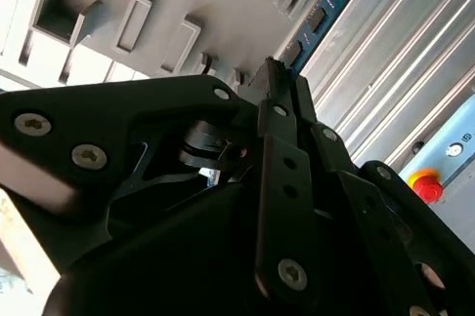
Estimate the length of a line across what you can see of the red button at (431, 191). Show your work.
Physical size ≈ 3.0 cm
Edges: (419, 177), (438, 199)
Size in the image = √((438 - 419)² + (199 - 177)²) = 29 px
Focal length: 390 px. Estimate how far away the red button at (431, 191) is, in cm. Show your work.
Distance = focal length × physical size / size in the image = 390 × 3.0 / 29 = 40.3 cm
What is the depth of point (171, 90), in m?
0.108
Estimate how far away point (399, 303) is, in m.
0.071
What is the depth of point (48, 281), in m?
0.067
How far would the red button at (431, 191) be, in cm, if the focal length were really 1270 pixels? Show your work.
Distance = focal length × physical size / size in the image = 1270 × 3.0 / 29 = 131.4 cm
